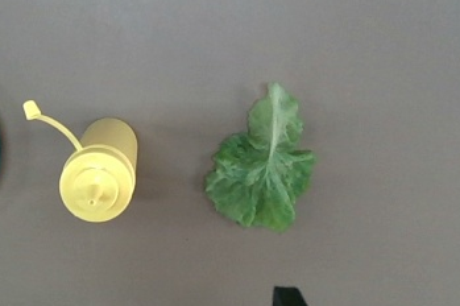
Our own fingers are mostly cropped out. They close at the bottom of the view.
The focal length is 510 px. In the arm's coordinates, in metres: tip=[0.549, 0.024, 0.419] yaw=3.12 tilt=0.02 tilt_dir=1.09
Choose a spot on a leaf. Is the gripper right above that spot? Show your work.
Leaf: pixel (256, 182)
Where the gripper would land: (151, 115)
Gap right in the image: about 0.116 m
Gap up in the image: about -0.073 m
Image right, in the arm's axes = (cos(yaw), sin(yaw)) = (cos(3.12), sin(3.12)) = (-1.000, 0.022)
Image up, in the arm's axes = (-sin(yaw), cos(yaw)) = (-0.022, -1.000)
Move = gap right * image right + gap up * image up = 0.116 * (-1.000, 0.022) + (-0.073) * (-0.022, -1.000) = (-0.114, 0.076) m
New position = tip + move = (0.549, 0.024) + (-0.114, 0.076) = (0.435, 0.100) m
Distance to move = sqrt((-0.114)^2 + 0.076^2) = 0.137 m
Lined up (within 0.02 m)? 0.137 >= 0.02, so no
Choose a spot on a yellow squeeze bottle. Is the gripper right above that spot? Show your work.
Yellow squeeze bottle: pixel (98, 176)
Where the gripper would land: (151, 115)
Gap right in the image: about -0.040 m
Gap up in the image: about -0.025 m
Image right, in the arm's axes = (cos(yaw), sin(yaw)) = (cos(3.12), sin(3.12)) = (-1.000, 0.022)
Image up, in the arm's axes = (-sin(yaw), cos(yaw)) = (-0.022, -1.000)
Move = gap right * image right + gap up * image up = -0.040 * (-1.000, 0.022) + (-0.025) * (-0.022, -1.000) = (0.041, 0.024) m
New position = tip + move = (0.549, 0.024) + (0.041, 0.024) = (0.590, 0.048) m
Distance to move = sqrt(0.041^2 + 0.024^2) = 0.048 m
Lined up (within 0.02 m)? 0.048 >= 0.02, so no
